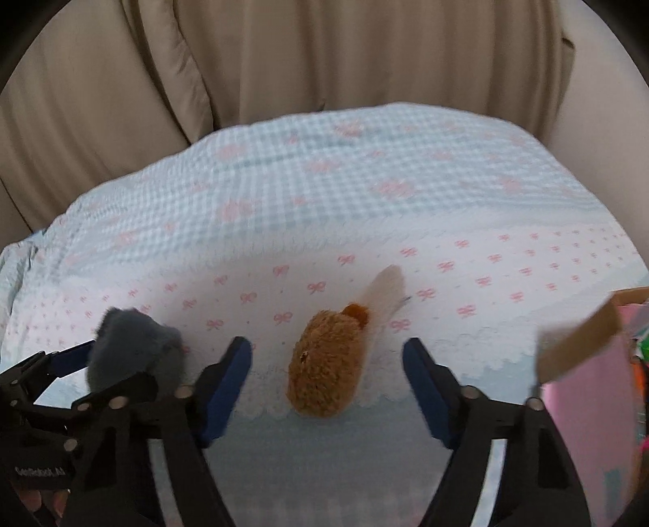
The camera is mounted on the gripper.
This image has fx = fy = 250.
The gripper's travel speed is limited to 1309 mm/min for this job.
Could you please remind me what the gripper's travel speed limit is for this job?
1309 mm/min

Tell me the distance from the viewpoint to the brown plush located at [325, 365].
131 millimetres

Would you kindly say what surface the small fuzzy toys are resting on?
A patterned fabric cloth

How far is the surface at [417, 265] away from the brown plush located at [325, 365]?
126 millimetres

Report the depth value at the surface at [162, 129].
435 millimetres

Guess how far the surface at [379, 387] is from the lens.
150 millimetres

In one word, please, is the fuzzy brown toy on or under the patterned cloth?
On

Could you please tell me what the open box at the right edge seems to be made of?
Cardboard

